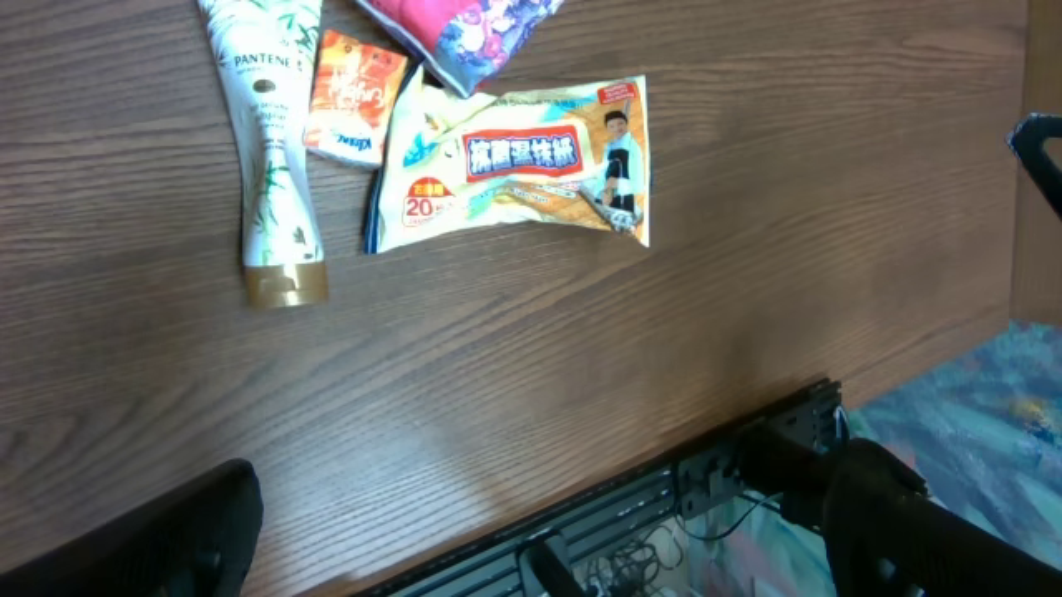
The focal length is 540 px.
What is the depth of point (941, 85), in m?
0.646
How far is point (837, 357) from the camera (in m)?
0.642
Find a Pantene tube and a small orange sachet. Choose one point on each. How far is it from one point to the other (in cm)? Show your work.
Pantene tube: pixel (274, 165), depth ~ 30.8 cm
Small orange sachet: pixel (352, 97), depth ~ 34.4 cm
Difference in the image plane ~ 6.2 cm
Depth difference = 34.4 - 30.8 = 3.6 cm
Total distance = sqrt(difference in the image plane**2 + depth difference**2) = sqrt(6.2**2 + 3.6**2) = 7.2 cm
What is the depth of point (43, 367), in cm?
32.1
